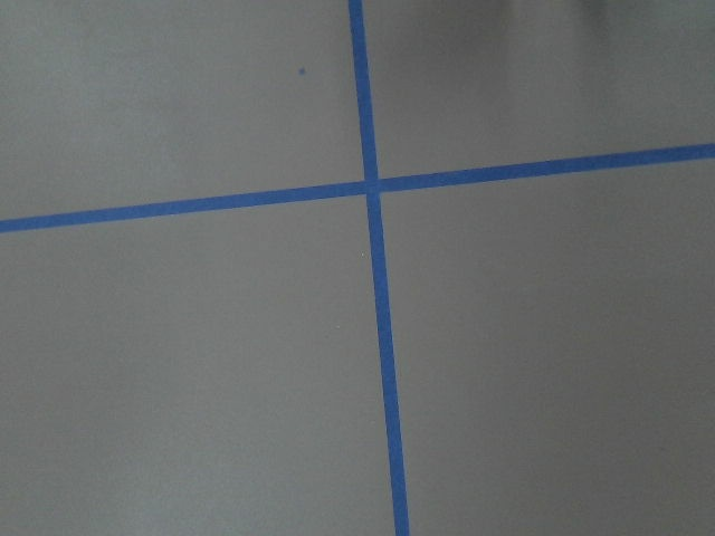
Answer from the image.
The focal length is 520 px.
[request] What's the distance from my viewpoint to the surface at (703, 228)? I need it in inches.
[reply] 13.5
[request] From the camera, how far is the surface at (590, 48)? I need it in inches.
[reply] 14.0
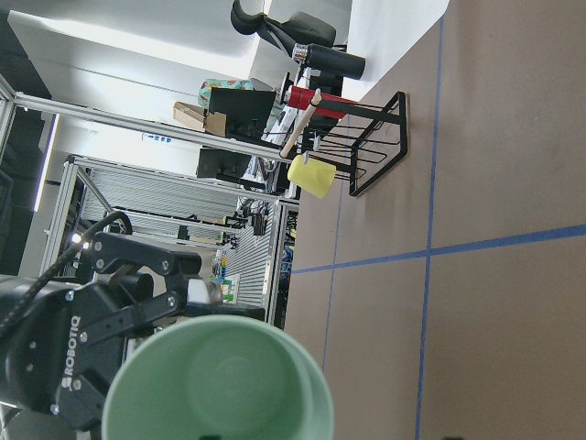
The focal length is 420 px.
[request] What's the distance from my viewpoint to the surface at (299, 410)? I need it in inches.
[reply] 7.4
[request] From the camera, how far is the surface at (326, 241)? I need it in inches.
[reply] 43.2
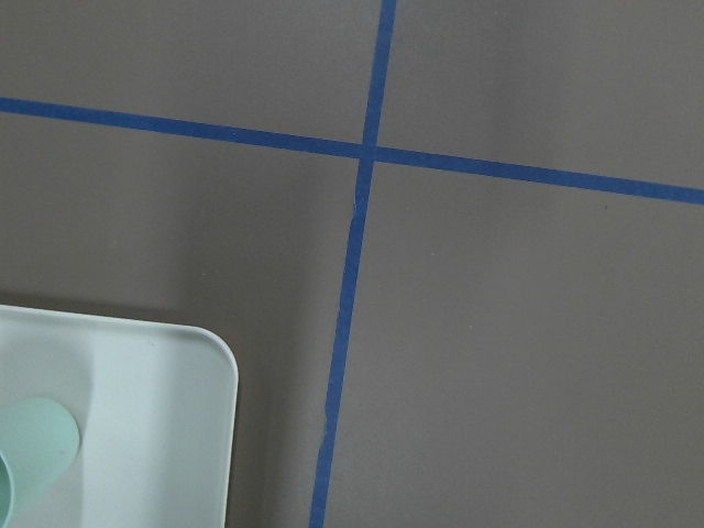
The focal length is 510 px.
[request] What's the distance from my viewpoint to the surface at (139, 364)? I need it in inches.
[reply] 14.0
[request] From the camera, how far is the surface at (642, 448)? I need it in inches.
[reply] 13.9
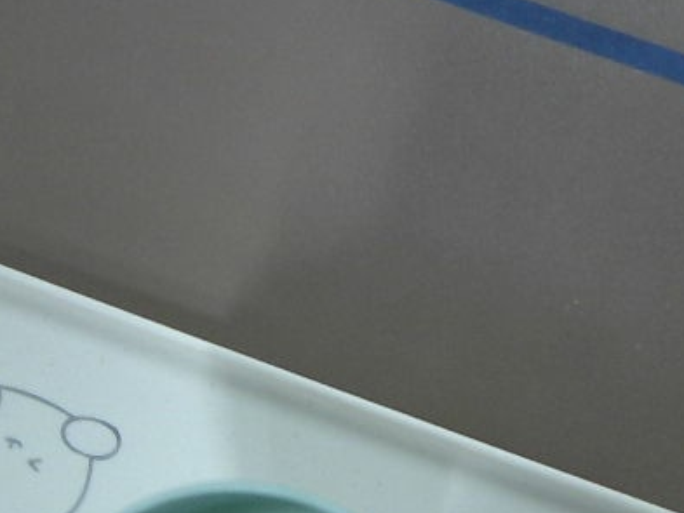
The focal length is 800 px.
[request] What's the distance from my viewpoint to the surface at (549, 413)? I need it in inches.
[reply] 9.9
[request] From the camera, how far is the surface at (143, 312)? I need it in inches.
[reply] 10.4
